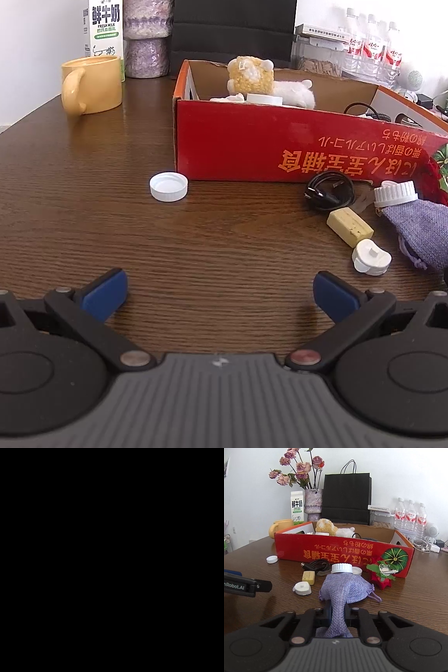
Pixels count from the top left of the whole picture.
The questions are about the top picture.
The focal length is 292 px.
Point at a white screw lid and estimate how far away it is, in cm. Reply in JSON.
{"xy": [169, 185], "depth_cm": 22.4}
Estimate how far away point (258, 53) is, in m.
0.550
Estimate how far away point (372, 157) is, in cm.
24.1
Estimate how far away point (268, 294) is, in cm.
15.8
